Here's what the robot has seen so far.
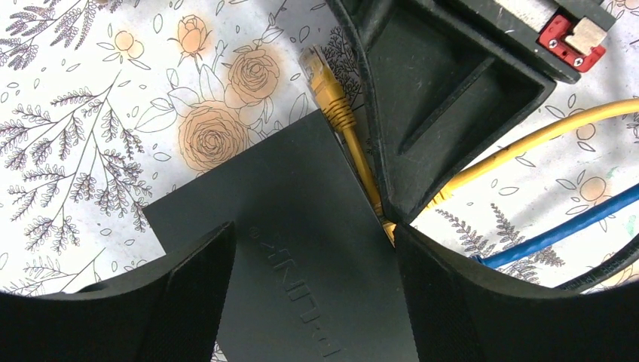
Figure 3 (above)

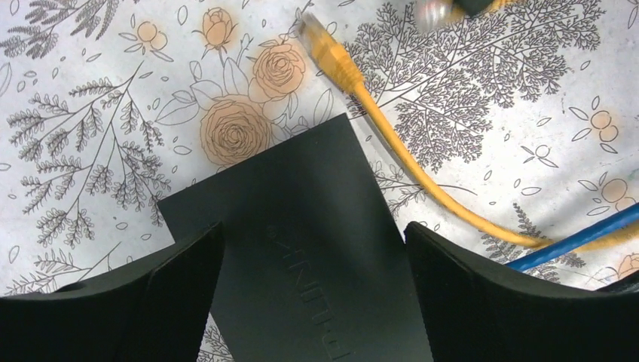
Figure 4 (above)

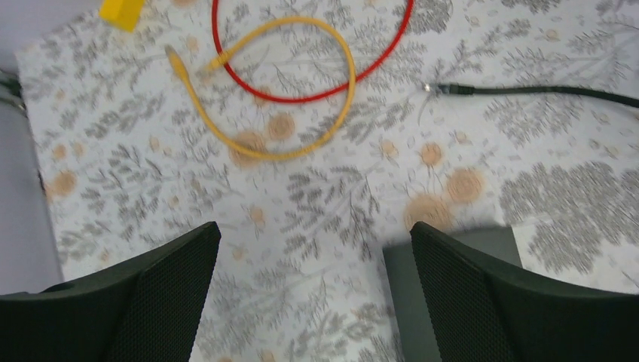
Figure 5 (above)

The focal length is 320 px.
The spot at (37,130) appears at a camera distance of 38.1 centimeters.
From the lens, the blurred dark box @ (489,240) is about 24.5 centimeters away.
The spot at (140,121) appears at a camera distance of 35.3 centimeters.
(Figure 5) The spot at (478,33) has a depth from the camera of 29.1 centimeters.
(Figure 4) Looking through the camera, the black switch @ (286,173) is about 14.8 centimeters away.
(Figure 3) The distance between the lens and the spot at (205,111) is 17.4 centimeters.
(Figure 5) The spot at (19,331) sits 5.2 centimeters from the camera.
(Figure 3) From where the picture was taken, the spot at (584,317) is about 4.7 centimeters away.
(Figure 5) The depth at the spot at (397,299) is 25.3 centimeters.
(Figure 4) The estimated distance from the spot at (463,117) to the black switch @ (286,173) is 9.5 centimeters.
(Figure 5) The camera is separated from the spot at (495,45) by 28.6 centimeters.
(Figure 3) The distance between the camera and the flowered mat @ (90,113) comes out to 17.9 centimeters.
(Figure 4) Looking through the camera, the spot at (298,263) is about 15.2 centimeters away.
